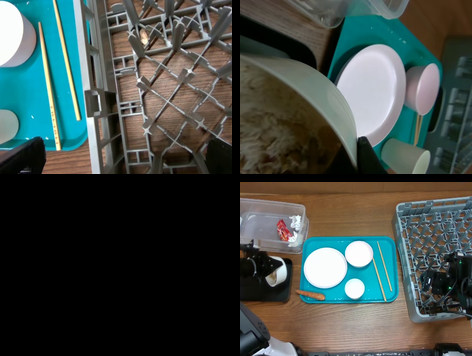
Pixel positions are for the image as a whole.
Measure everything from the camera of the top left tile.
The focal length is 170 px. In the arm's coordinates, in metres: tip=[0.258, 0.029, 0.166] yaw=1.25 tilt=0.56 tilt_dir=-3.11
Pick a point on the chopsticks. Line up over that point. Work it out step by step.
Chopsticks: pixel (66, 61)
Spot straight below the gripper: (149, 117)
Offset right in the image ≈ -0.145 m
Offset up in the image ≈ 0.094 m
Image right, in the arm's axes = (cos(yaw), sin(yaw)) = (cos(1.25), sin(1.25)) = (0.315, 0.949)
Image up, in the arm's axes = (-sin(yaw), cos(yaw)) = (-0.949, 0.315)
Move = offset right × image right + offset up × image up = -0.145 × (0.315, 0.949) + 0.094 × (-0.949, 0.315) = (-0.135, -0.108) m
New position = tip + move = (0.258, 0.029) + (-0.135, -0.108) = (0.123, -0.079) m
Distance to move = √((-0.135)² + (-0.108)²) = 0.173 m
Lined up before moving (within 0.02 m)? 0.173 ≥ 0.02, so no
